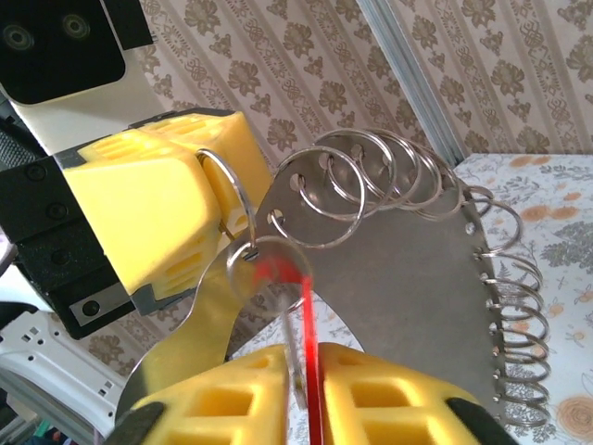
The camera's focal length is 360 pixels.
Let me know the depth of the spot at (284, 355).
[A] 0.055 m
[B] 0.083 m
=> B
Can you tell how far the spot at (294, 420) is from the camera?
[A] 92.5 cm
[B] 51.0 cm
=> B
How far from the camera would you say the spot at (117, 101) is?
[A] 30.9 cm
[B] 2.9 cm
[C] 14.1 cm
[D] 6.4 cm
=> C
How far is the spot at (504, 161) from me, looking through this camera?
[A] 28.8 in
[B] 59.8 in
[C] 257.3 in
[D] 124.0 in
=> A
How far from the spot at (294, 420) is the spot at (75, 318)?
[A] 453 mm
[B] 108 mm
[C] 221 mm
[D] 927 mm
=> A
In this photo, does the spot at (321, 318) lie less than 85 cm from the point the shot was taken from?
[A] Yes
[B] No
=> A
